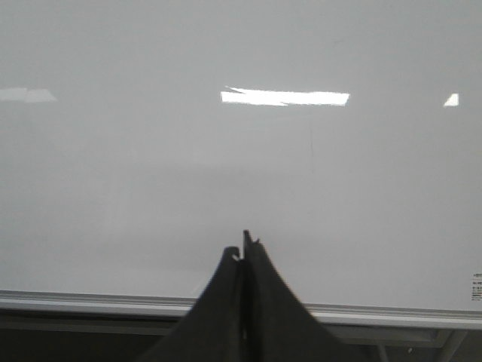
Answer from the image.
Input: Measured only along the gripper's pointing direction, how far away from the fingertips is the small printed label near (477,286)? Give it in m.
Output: Roughly 0.216 m ahead of the tips.
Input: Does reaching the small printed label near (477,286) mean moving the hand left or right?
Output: Easy: right.
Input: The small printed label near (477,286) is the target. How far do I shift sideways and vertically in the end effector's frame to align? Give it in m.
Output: Move the gripper 0.235 m right and 0.168 m down.
